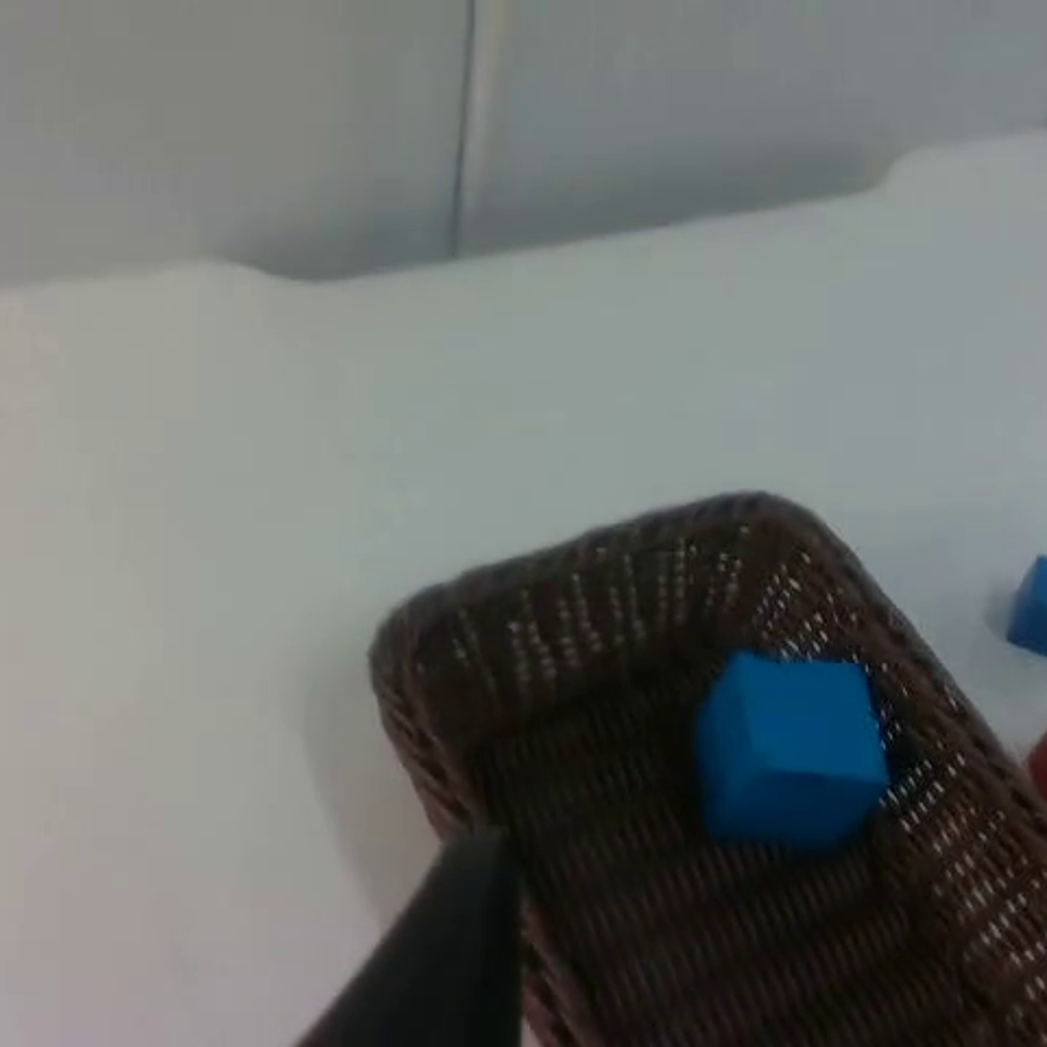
Query: How wide is the blue cube from the gripper's point of view (centimeters)?
Result: approx. 7.4 cm
